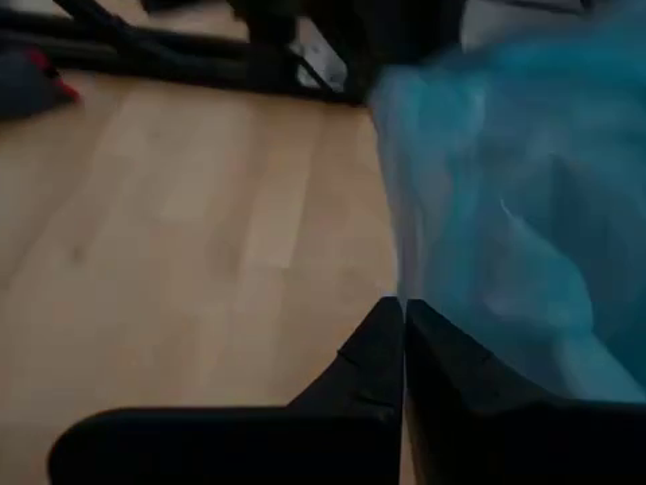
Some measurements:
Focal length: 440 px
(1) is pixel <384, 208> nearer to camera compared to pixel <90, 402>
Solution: Nope
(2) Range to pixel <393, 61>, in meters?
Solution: Approx. 0.177 m
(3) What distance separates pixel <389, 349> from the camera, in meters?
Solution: Approx. 0.076 m
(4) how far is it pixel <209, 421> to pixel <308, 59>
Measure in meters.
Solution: Approx. 0.538 m
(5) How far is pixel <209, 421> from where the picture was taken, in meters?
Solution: Approx. 0.036 m
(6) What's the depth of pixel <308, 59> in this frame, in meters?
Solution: Approx. 0.522 m
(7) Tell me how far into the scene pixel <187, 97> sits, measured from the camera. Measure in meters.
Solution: Approx. 0.519 m
